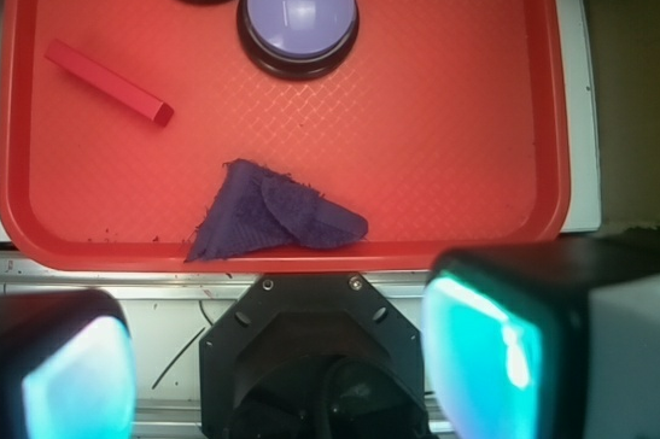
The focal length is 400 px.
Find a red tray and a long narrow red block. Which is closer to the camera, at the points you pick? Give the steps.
Red tray: pixel (457, 116), depth ≈ 29.1 cm
Long narrow red block: pixel (107, 82), depth ≈ 25.9 cm
Comparison: 25.9 < 29.1
Closer: long narrow red block
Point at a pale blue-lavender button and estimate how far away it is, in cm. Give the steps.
Pixel: (299, 10)
Opposite edges: (241, 9), (356, 9)
Span in the image = 356 − 241 = 115 px
Real span ≈ 7.5 cm
Depth = focal length × real span ÷ span in the image = 400 × 7.5 ÷ 115 = 26.1 cm
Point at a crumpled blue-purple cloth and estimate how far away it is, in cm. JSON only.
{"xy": [276, 212], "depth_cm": 26.2}
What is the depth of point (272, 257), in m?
0.268
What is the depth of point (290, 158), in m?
0.286
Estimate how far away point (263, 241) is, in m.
0.266
